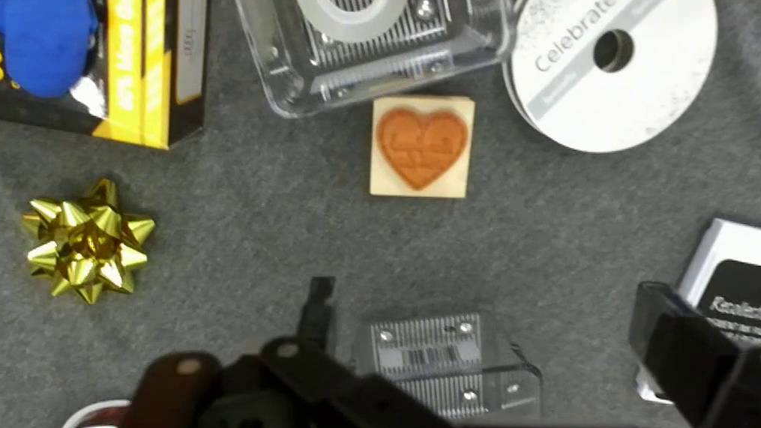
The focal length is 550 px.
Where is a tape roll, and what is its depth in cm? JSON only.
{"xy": [611, 60], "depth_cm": 27.5}
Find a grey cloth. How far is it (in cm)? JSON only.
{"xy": [574, 225], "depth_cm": 32.4}
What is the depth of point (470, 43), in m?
0.28
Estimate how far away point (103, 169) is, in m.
0.31
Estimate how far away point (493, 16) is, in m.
0.28
